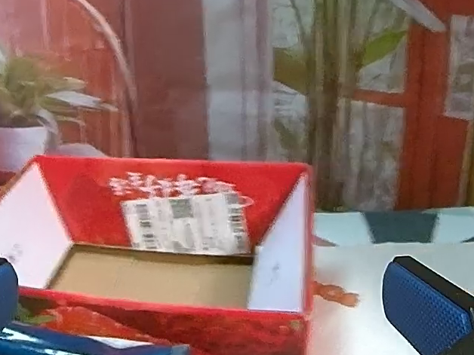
The longest side of the white barcode label at (198, 222) is approximately 5.2in.
Between the white barcode label at (198, 222) and the red strawberry-print cardboard box at (249, 352), the more distant from the lens is the white barcode label.
